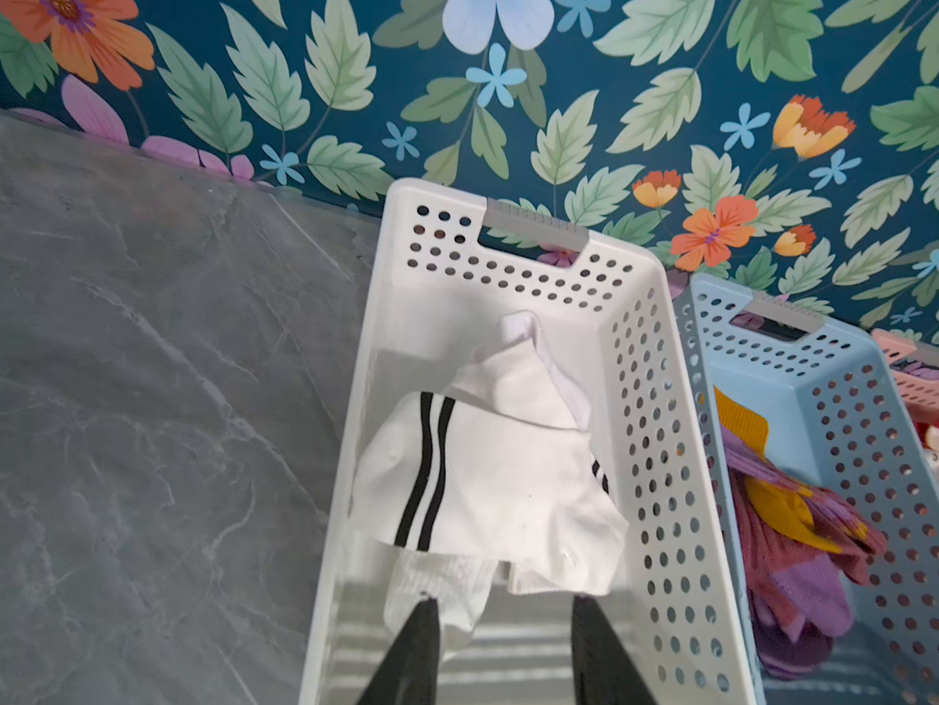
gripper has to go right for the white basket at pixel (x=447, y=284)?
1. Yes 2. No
2. No
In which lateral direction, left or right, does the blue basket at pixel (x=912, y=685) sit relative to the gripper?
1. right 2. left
1. right
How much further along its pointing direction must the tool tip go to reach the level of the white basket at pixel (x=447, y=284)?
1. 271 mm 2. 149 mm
1. 271 mm
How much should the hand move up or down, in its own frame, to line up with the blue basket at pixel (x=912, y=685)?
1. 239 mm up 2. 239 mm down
2. 239 mm down
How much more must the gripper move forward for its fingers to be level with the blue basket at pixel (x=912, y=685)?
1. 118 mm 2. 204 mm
1. 118 mm
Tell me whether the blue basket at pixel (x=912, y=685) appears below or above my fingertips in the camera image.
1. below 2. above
1. below
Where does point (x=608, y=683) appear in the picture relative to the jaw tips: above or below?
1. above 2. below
2. below
